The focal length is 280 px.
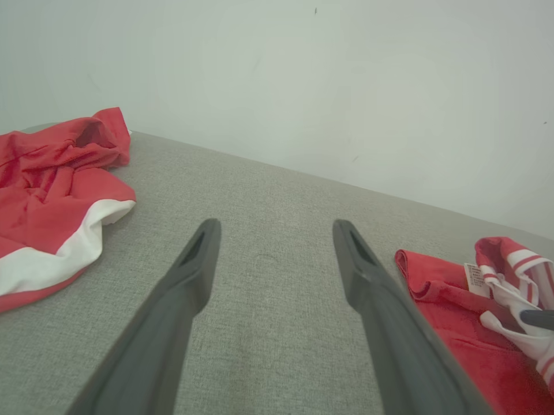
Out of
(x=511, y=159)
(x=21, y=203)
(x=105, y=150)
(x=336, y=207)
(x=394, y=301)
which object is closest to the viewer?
(x=394, y=301)

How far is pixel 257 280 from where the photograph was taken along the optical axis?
0.23 m

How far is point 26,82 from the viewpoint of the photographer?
54.9 cm

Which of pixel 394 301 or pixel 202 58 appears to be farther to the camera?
pixel 202 58

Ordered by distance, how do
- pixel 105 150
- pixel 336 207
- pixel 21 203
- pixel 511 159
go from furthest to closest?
1. pixel 511 159
2. pixel 336 207
3. pixel 105 150
4. pixel 21 203

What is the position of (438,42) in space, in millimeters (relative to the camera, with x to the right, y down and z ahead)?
(312, -317, 545)

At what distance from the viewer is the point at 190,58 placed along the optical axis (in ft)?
1.78

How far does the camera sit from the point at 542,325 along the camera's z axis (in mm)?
213

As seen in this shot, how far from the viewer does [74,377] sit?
145 millimetres

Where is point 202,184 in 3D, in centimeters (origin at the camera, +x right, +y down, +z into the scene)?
(-8.9, -2.8, 33.2)

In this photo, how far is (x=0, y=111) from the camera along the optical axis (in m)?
0.57

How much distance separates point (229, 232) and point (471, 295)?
0.23 meters

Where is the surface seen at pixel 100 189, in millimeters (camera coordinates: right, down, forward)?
(-156, -16, 240)

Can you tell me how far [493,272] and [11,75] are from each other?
2.831 feet

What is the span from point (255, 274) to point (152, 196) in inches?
5.57

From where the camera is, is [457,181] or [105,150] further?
[457,181]

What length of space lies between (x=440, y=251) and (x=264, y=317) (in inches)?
9.95

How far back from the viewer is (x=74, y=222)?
0.648 feet

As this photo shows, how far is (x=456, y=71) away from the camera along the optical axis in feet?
1.87

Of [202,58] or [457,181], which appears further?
[457,181]

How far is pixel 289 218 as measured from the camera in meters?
0.32

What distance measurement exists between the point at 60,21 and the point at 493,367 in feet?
2.65

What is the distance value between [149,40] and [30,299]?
53.2cm
